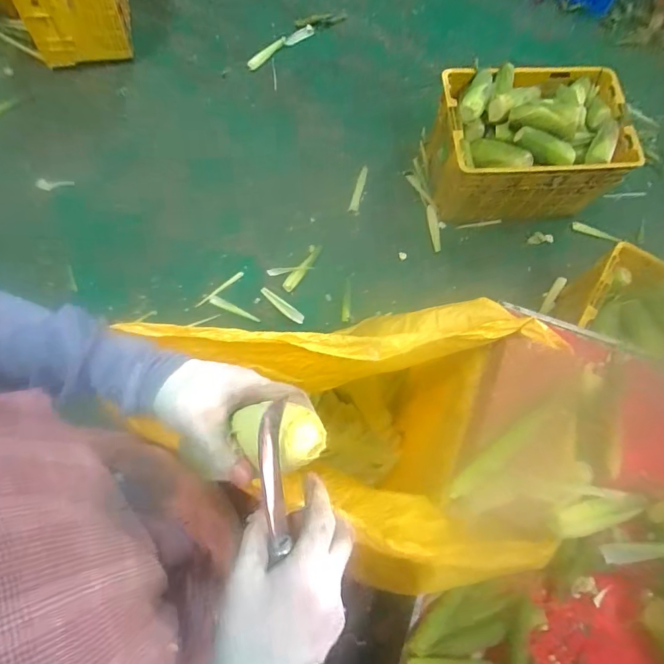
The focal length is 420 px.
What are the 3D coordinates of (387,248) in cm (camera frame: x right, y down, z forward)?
(19.0, -28.7, 143.6)

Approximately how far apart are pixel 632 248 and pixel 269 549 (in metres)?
1.266

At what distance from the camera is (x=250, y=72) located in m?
1.654

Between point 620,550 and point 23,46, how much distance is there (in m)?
2.363

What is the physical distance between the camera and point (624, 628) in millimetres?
513

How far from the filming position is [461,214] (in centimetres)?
144.3

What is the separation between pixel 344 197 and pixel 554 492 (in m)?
1.206

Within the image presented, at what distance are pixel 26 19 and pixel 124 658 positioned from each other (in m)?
2.018

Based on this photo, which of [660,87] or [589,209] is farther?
[660,87]

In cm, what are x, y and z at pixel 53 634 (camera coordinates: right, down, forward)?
(-11.1, 12.1, 16.7)

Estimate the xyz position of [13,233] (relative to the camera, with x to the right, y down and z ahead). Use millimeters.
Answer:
(-1154, -356, 1516)

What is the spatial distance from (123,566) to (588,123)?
5.122 ft

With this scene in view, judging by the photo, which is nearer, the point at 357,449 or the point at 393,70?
the point at 357,449

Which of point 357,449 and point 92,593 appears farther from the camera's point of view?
point 357,449

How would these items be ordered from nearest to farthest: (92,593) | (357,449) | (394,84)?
(92,593) < (357,449) < (394,84)

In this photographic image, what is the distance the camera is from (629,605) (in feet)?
1.696

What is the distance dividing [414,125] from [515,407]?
139.2cm

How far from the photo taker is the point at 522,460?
522 millimetres

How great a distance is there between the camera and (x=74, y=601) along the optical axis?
0.182m

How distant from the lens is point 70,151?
1573 millimetres

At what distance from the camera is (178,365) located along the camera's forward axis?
1.089 ft

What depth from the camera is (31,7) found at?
4.583ft

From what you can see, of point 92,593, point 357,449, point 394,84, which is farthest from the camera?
point 394,84
